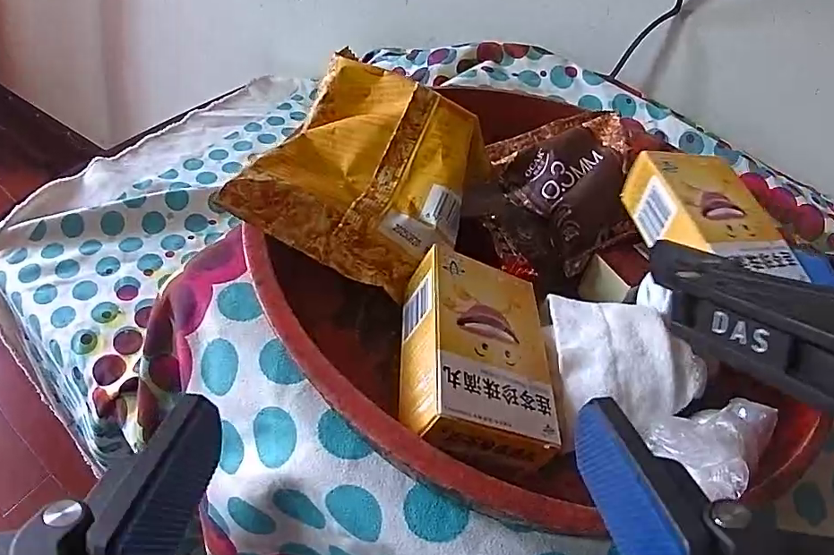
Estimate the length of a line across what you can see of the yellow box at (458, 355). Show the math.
Physical size ≈ 5.6 cm
Edges: (402, 353), (547, 359)
Size in the image = √((547 − 402)² + (359 − 353)²) = 145 px
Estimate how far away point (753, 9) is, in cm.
42.5
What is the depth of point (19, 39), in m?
1.248
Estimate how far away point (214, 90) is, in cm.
89.4
